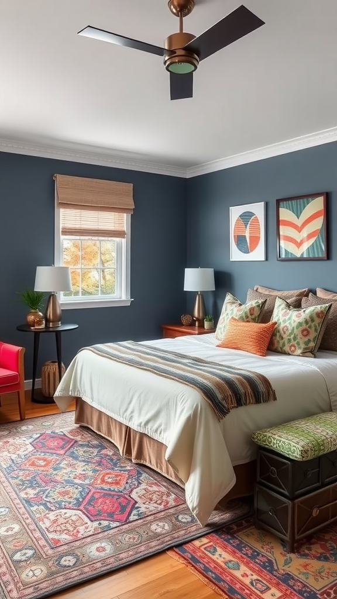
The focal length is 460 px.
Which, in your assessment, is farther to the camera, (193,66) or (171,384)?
(171,384)

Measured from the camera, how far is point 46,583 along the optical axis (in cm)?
201

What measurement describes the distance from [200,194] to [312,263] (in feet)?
6.49

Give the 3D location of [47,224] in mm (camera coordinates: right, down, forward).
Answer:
(-1327, -826, 5078)

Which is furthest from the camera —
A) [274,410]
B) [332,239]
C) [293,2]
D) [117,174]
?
[117,174]

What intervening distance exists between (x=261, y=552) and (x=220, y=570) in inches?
10.1

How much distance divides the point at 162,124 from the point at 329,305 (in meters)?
2.17

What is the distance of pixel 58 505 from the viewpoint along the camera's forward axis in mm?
2672

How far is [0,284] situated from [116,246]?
1482mm

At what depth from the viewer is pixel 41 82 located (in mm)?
3217

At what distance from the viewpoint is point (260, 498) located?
8.04ft

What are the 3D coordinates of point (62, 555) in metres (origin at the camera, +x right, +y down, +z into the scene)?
(-0.50, 1.22, 2.21)

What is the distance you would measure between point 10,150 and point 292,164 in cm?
292

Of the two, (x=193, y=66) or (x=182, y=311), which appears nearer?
(x=193, y=66)

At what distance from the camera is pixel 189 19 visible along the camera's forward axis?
8.05 ft

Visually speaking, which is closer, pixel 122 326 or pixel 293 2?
pixel 293 2

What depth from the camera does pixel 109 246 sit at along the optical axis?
560 centimetres

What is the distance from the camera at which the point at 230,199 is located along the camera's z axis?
5.53 m

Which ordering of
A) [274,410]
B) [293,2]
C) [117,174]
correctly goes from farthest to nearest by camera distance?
[117,174], [274,410], [293,2]

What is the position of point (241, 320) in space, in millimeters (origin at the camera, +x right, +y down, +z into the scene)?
(653, 191, 4145)

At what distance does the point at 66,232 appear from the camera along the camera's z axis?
204 inches

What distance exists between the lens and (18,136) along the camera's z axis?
461 centimetres

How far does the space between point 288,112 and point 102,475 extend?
3.18m
